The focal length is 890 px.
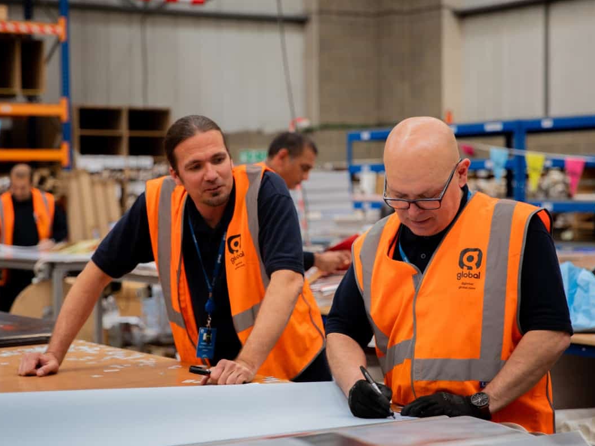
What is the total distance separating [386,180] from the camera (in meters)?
2.35

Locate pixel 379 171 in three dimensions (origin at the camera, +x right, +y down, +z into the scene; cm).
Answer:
(88, -55, 959)

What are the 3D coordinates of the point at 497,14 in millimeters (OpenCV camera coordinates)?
(3665, -3825, 16335)

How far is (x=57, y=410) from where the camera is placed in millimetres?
1938

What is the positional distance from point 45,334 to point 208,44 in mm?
14003

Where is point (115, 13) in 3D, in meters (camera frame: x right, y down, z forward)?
(-3.25, -3.73, 16.00)

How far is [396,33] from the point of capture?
17.4 metres

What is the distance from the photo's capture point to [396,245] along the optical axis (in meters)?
2.49

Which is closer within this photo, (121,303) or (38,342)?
(38,342)

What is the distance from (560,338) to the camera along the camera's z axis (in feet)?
7.53

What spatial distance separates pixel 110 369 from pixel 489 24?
1486 centimetres

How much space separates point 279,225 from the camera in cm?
301

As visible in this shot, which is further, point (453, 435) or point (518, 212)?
point (518, 212)

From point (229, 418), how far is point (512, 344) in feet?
2.69

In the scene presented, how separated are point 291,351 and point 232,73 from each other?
46.8ft

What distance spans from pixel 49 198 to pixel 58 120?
591 centimetres

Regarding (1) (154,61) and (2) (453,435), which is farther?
(1) (154,61)

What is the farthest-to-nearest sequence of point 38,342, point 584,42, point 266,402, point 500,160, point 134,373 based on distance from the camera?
point 584,42
point 500,160
point 38,342
point 134,373
point 266,402

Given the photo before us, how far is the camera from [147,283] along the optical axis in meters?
6.33

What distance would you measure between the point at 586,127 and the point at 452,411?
6237 mm

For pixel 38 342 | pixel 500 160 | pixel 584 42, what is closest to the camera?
pixel 38 342

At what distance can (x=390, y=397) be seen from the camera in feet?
6.88

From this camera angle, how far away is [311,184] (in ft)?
31.5
